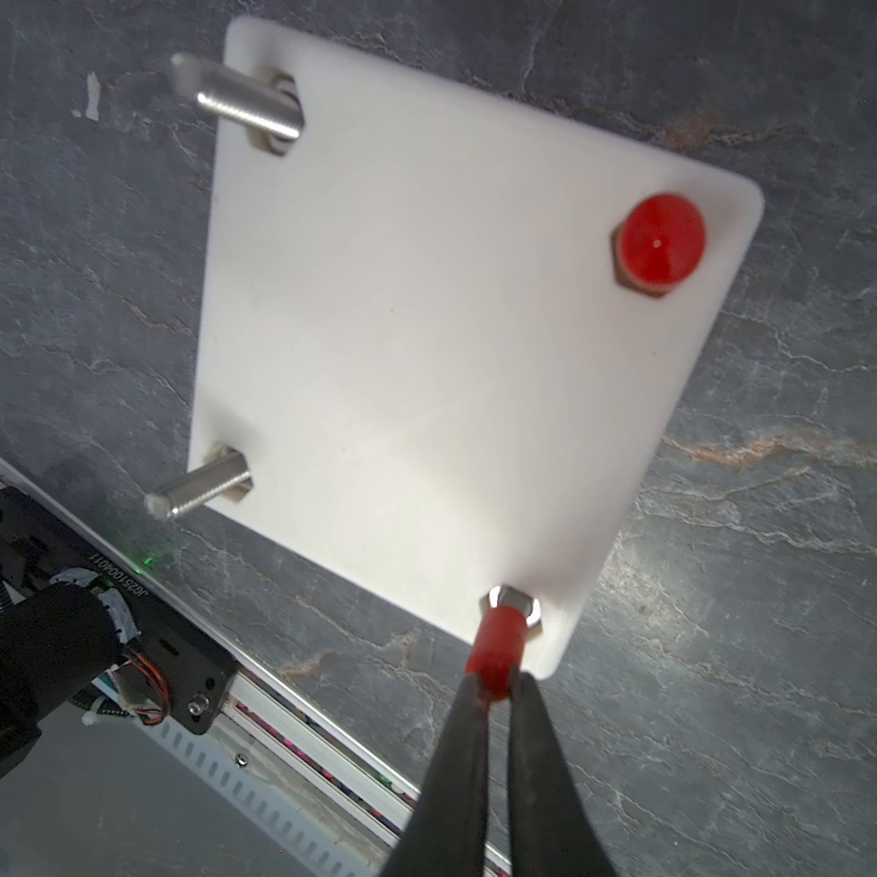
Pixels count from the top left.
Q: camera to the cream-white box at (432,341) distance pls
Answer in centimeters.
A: 10.2
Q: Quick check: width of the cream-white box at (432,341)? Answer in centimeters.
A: 10.7
